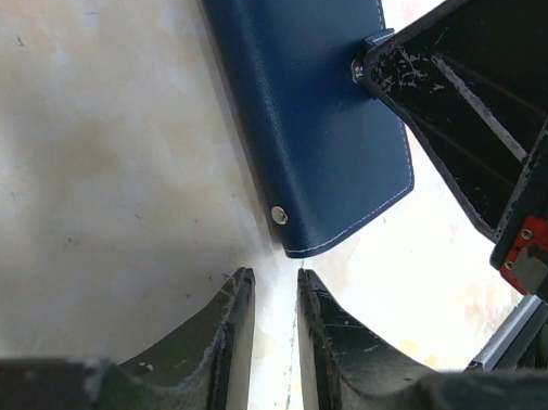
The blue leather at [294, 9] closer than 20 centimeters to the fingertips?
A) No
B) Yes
B
